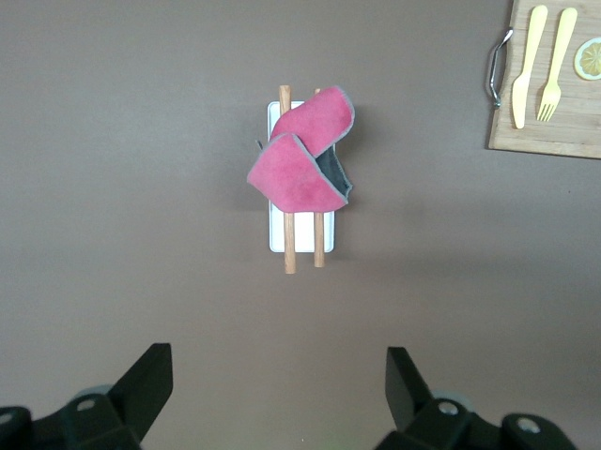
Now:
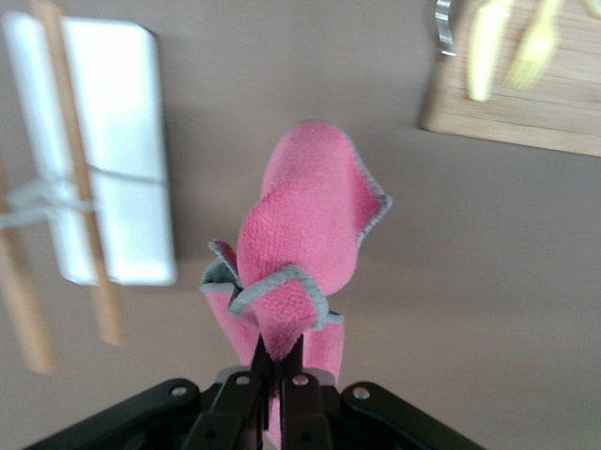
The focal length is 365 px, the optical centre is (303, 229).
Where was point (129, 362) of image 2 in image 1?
[299, 315]
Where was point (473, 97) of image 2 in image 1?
[517, 126]
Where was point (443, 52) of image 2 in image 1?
[497, 104]
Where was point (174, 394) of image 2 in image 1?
on the gripper
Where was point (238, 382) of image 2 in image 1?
on the gripper
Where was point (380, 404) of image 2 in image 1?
on the gripper
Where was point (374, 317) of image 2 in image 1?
[468, 280]
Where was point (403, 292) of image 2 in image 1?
[487, 260]
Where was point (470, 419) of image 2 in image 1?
[555, 378]
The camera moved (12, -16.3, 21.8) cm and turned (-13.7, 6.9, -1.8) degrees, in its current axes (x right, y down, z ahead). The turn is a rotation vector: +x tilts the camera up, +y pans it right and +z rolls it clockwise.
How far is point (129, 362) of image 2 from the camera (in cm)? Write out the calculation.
Match in image 1: (299, 315)
Lens distortion: small
Corrected for the turn = (299, 315) rotated by (13.7, -6.9, 1.8) degrees = (254, 226)
Shift in y = 226 − 362 = -136 px
Pixels from centre = 226 − 229 = -3 px
Depth = (focal length × move down − pixels from centre × move ahead) ÷ shift = (365 × (-16.3) − (-3) × 21.8) ÷ (-136) = (-5949.5 − (-65.4)) ÷ (-136) = -5884.1 ÷ (-136) = 43.3 cm
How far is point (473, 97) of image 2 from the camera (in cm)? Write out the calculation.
Match in image 1: (517, 126)
Lens distortion: small
Corrected for the turn = (517, 126) rotated by (13.7, -6.9, 1.8) degrees = (483, 40)
Shift in y = 40 − 97 = -57 px
Pixels from centre = 40 − 229 = -189 px
Depth = (focal length × move down − pixels from centre × move ahead) ÷ shift = (365 × (-16.3) − (-189) × 21.8) ÷ (-57) = (-5949.5 − (-4120.2)) ÷ (-57) = -1829.3 ÷ (-57) = 32.1 cm
